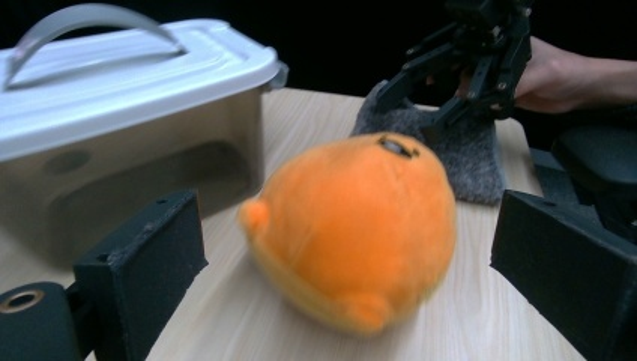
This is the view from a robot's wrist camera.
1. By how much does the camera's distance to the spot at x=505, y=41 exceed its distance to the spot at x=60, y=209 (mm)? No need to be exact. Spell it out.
Forty-five millimetres
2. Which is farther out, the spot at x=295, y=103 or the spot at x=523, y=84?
The spot at x=295, y=103
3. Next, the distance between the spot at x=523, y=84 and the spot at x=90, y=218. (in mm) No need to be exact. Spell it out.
Three hundred ninety-nine millimetres
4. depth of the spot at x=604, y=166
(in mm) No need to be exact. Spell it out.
Two hundred seventy-six millimetres
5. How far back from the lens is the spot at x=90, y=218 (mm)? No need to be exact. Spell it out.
Two hundred forty-four millimetres
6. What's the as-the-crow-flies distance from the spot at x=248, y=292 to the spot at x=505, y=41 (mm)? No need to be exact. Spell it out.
Two hundred ninety-four millimetres
